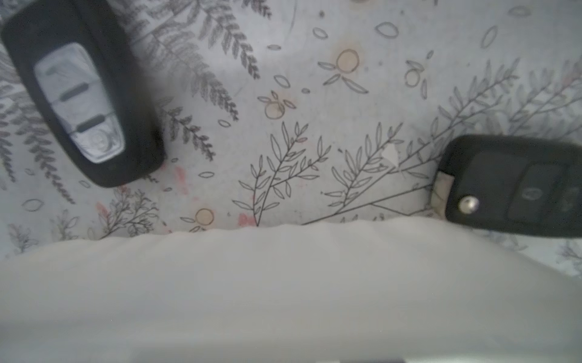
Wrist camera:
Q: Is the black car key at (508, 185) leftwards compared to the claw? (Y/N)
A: N
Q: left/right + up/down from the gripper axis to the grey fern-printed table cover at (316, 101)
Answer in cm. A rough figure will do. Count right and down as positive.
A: +1, -8
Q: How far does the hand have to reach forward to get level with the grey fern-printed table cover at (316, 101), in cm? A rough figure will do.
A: 3
